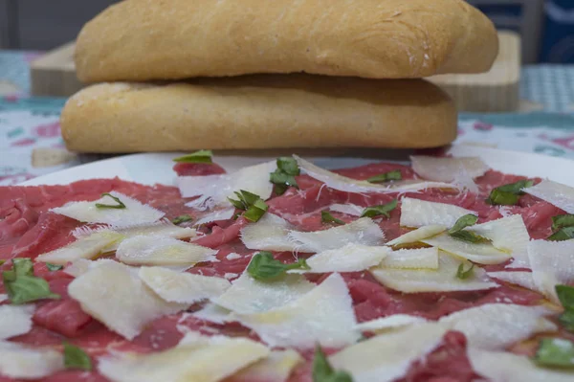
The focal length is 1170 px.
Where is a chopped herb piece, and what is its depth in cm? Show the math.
Location: (271, 266)
Edge pixels: (247, 267), (307, 265)
Apparent span = √((307 - 247)² + (267 - 265)²) = 60 px
Actual span ≈ 2.3 cm
Distance from the camera = focal length · actual span / apparent span = 1170 · 2.3 / 60 = 44.9 cm
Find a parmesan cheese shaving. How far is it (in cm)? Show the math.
Location: (364, 184)
Edge pixels: (300, 168), (453, 188)
Apparent span = √((453 - 300)² + (188 - 168)²) = 154 px
Actual span ≈ 7.2 cm
Distance from the camera = focal length · actual span / apparent span = 1170 · 7.2 / 154 = 54.7 cm
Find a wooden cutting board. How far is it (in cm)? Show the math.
Location: (459, 85)
Edge pixels: (31, 74), (517, 81)
Apparent span = √((517 - 31)² + (81 - 74)²) = 486 px
Actual span ≈ 32.3 cm
Distance from the camera = focal length · actual span / apparent span = 1170 · 32.3 / 486 = 77.8 cm
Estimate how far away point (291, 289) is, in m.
0.446
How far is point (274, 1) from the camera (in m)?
0.596
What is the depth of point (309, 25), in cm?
58.2
